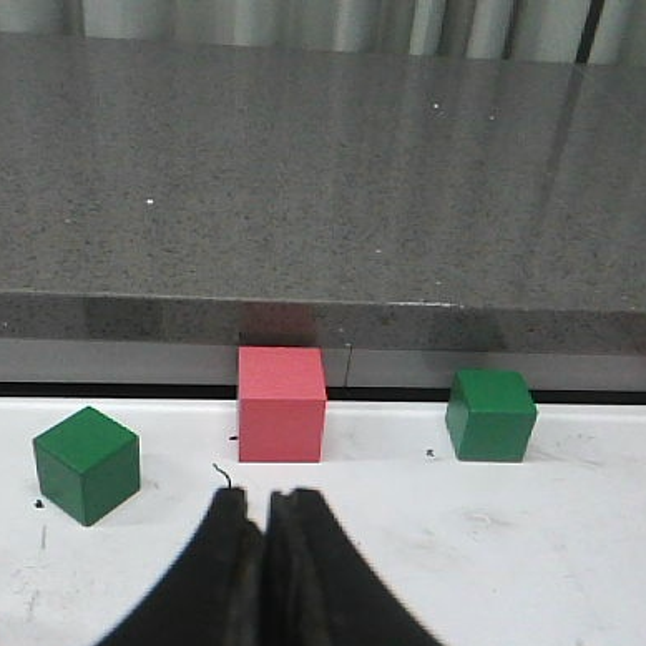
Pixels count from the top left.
Would turning the camera to the right make the green cube located at (85, 455) drift toward the edge of the frame?
yes
Would turning the camera right swing it toward or away from the green cube located at (85, 455)?
away from
